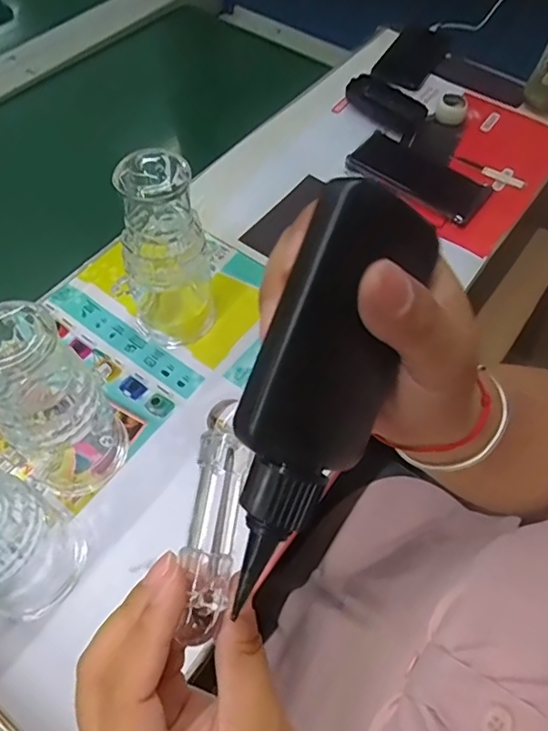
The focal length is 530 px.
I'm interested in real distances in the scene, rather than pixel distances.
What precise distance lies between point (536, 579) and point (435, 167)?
529 mm

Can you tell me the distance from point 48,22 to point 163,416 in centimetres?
98.6

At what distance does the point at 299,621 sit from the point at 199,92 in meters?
0.939

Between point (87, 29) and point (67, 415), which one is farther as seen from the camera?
point (87, 29)

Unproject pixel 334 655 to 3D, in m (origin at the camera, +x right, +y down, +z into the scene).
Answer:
(0.045, 0.216, 0.392)

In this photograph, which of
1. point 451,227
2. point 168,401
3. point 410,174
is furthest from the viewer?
point 410,174

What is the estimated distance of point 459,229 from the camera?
2.006 ft

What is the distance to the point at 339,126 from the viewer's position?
710 mm

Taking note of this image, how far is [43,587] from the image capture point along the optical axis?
39.0 cm

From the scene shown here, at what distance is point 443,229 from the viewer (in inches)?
23.82

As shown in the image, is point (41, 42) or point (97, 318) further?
point (41, 42)

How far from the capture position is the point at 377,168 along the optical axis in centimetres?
65.5

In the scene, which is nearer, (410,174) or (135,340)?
(135,340)

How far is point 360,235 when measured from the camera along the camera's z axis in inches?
6.39

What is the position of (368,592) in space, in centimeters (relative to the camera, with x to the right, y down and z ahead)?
(7.9, 19.1, 44.5)

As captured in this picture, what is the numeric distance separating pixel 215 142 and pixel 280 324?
1.035m

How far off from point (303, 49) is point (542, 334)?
627 mm

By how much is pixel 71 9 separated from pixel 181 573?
120.1 cm

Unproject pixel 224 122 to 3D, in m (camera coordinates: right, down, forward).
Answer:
(-0.099, -0.486, 1.063)

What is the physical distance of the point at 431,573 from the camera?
0.420 meters

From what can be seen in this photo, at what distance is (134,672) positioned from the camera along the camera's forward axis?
0.585 feet

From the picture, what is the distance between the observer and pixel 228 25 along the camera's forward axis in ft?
3.018

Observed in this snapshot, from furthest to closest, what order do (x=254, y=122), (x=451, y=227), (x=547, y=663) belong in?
(x=254, y=122), (x=451, y=227), (x=547, y=663)
